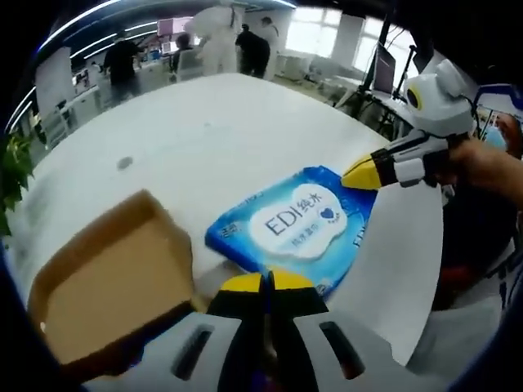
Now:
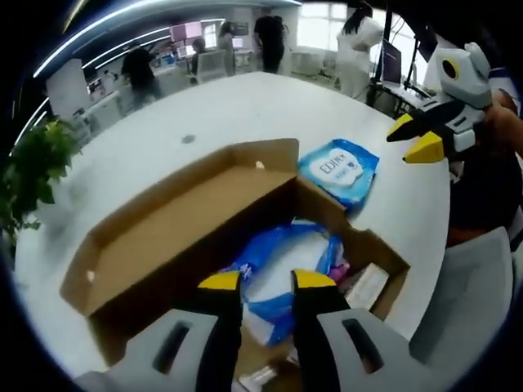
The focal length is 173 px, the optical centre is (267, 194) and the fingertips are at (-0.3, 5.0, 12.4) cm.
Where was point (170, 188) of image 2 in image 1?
[89, 241]
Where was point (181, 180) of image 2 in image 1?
[99, 233]
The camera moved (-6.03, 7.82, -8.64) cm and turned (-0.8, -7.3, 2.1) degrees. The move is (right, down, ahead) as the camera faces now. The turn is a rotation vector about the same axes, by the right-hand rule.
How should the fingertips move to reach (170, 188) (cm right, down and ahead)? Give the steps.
Match in image 1: (89, 241)
Lens distortion: too large to triangulate
Estimated depth ≈ 24.1 cm
Right of the camera ≈ -15.3 cm
Down from the camera ≈ -1.0 cm
From the fingertips = (right, down, depth) − fingertips = (-15.3, -1.0, 24.1) − (-0.3, 5.0, 12.4) = (-15.0, -6.0, 11.7) cm
Is that point where the fingertips would close? no
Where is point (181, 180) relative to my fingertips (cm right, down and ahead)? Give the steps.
Match in image 1: (99, 233)
Lens distortion: too large to triangulate
Estimated depth ≈ 25.0 cm
Right of the camera ≈ -13.6 cm
Down from the camera ≈ -2.2 cm
From the fingertips = (right, down, depth) − fingertips = (-13.6, -2.2, 25.0) − (-0.3, 5.0, 12.4) = (-13.3, -7.2, 12.6) cm
Is that point where the fingertips would close? no
